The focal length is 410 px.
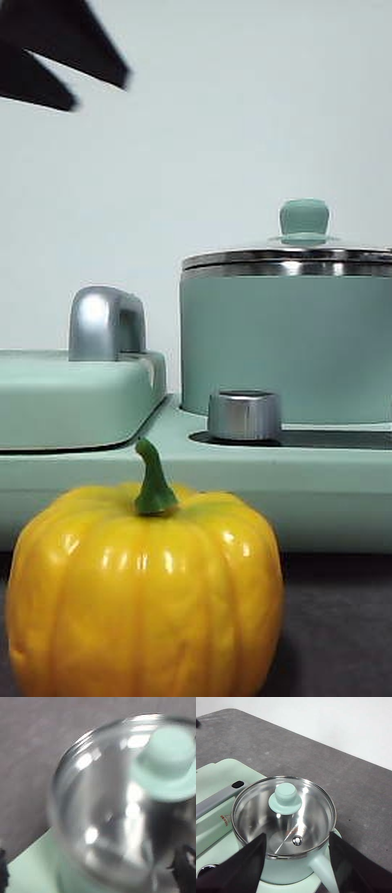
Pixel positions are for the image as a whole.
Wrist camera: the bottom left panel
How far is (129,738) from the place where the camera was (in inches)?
12.62

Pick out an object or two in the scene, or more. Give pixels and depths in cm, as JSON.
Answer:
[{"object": "lid", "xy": [168, 797], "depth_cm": 25.4}]

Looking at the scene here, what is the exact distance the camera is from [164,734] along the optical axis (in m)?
0.255

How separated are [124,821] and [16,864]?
0.106 meters

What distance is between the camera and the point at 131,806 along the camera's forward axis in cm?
29.4

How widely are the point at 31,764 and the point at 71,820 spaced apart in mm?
236

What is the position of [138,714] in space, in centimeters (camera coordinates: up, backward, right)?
(11.5, -57.8, 5.7)

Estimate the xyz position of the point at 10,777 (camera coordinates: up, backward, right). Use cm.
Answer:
(2.1, -49.4, -10.6)

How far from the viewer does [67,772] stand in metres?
0.295

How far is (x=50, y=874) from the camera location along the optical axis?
34.0cm

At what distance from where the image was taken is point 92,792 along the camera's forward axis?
30.2 cm

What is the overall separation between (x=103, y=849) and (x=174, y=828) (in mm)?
52

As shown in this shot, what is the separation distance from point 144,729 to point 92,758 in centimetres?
5.0

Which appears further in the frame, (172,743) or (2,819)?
(2,819)

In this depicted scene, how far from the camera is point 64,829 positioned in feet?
0.896

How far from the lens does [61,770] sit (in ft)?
0.958

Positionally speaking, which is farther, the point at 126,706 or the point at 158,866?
the point at 126,706
